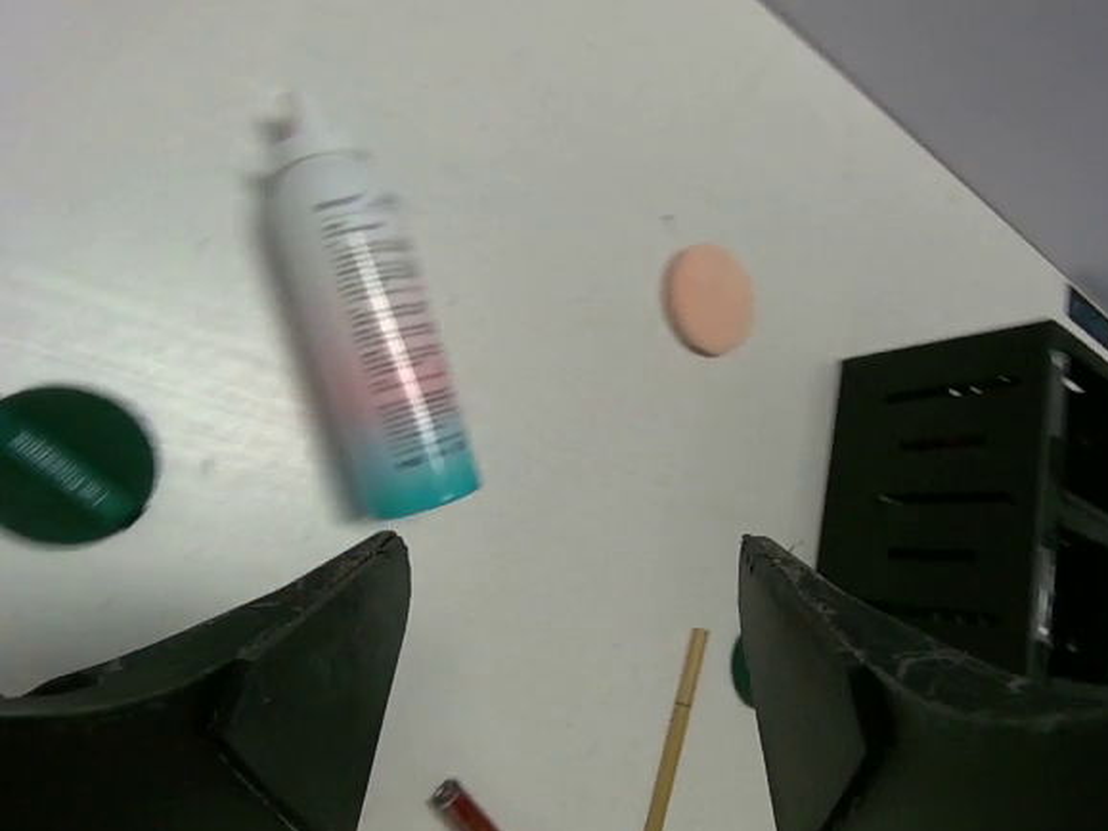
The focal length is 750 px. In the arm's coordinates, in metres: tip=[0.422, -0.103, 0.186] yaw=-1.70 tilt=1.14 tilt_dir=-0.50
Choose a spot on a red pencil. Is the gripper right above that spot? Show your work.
Red pencil: pixel (452, 803)
Going straight down, the gripper lands at: (306, 554)
Error right in the image ≈ 0.062 m
Error up in the image ≈ -0.101 m
Image right, in the arm's axes = (cos(yaw), sin(yaw)) = (cos(-1.70), sin(-1.70)) = (-0.129, -0.992)
Image up, in the arm's axes = (-sin(yaw), cos(yaw)) = (0.992, -0.129)
Move = error right × image right + error up × image up = 0.062 × (-0.129, -0.992) + (-0.101) × (0.992, -0.129) = (-0.108, -0.048) m
Goal = tip + move = (0.422, -0.103) + (-0.108, -0.048) = (0.314, -0.151) m
Length of the move = √((-0.108)² + (-0.048)²) = 0.118 m
Lined up (within 0.02 m)? 0.118 ≥ 0.02, so no
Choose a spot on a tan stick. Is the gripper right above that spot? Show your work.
Tan stick: pixel (682, 707)
Going straight down, the gripper lands at: (306, 554)
Error right in the image ≈ 0.193 m
Error up in the image ≈ -0.077 m
Image right, in the arm's axes = (cos(yaw), sin(yaw)) = (cos(-1.70), sin(-1.70)) = (-0.129, -0.992)
Image up, in the arm's axes = (-sin(yaw), cos(yaw)) = (0.992, -0.129)
Move = error right × image right + error up × image up = 0.193 × (-0.129, -0.992) + (-0.077) × (0.992, -0.129) = (-0.101, -0.182) m
Goal = tip + move = (0.422, -0.103) + (-0.101, -0.182) = (0.321, -0.285) m
Length of the move = √((-0.101)² + (-0.182)²) = 0.208 m
Lined up (within 0.02 m)? 0.208 ≥ 0.02, so no
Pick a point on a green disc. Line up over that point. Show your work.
Green disc: pixel (79, 464)
Going straight down, the gripper lands at: (306, 554)
Error right in the image ≈ -0.075 m
Error up in the image ≈ 0.028 m
Image right, in the arm's axes = (cos(yaw), sin(yaw)) = (cos(-1.70), sin(-1.70)) = (-0.129, -0.992)
Image up, in the arm's axes = (-sin(yaw), cos(yaw)) = (0.992, -0.129)
Move = error right × image right + error up × image up = -0.075 × (-0.129, -0.992) + 0.028 × (0.992, -0.129) = (0.037, 0.071) m
Goal = tip + move = (0.422, -0.103) + (0.037, 0.071) = (0.459, -0.032) m
Length of the move = √(0.037² + 0.071²) = 0.080 m
Lined up before the move (within 0.02 m)? 0.080 ≥ 0.02, so no
